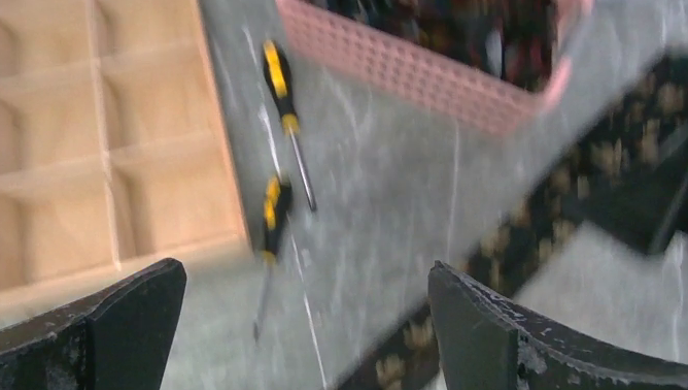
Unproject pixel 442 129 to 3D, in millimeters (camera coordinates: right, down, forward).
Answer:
(108, -71, 499)

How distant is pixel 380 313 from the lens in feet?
1.37

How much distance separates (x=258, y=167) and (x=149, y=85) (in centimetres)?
15.7

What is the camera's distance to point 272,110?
0.50 meters

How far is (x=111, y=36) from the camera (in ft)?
1.68

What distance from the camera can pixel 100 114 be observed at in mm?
426

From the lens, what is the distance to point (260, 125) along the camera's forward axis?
0.49m

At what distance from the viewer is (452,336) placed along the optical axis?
12.2 centimetres

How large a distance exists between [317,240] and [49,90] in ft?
1.05

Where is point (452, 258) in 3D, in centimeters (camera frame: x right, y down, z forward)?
(10.7, 6.3, 44.2)

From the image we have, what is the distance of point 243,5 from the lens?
55.3 centimetres

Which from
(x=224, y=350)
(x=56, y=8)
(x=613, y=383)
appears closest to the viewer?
(x=613, y=383)

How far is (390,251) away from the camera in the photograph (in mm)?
442

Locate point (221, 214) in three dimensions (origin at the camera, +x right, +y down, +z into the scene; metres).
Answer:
(-0.123, 0.019, 0.442)

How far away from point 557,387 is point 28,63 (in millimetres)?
602

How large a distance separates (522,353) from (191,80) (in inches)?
19.30

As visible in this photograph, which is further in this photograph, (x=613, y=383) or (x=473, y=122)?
(x=473, y=122)

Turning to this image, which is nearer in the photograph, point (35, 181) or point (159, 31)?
point (35, 181)

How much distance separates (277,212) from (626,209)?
281 mm

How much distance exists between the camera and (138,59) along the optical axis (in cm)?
45.7

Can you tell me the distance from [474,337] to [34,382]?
0.291ft

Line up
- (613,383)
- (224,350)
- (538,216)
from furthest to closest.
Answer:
(538,216) > (224,350) > (613,383)

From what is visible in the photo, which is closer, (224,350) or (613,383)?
(613,383)
